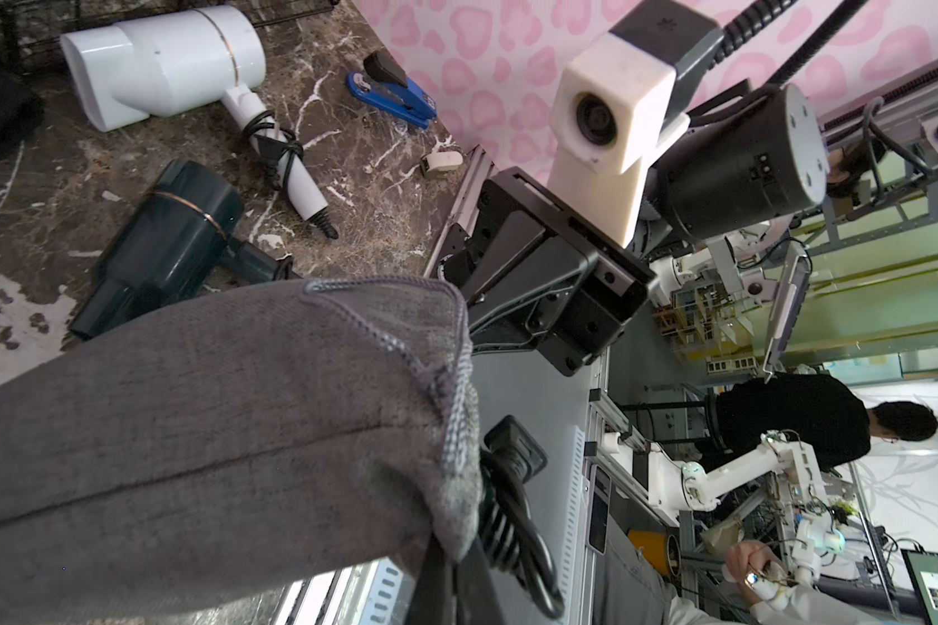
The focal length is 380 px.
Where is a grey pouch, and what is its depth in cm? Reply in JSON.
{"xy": [243, 447], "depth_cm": 9.8}
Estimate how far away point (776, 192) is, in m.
0.180
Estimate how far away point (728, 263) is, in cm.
74.3
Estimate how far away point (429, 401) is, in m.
0.085
